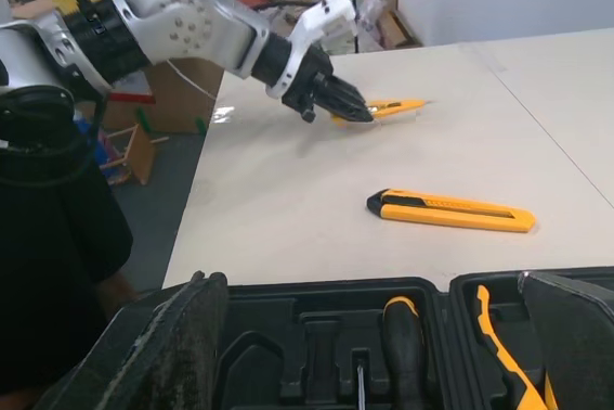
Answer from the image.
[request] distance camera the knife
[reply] about 374 millimetres
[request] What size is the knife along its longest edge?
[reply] about 147 millimetres
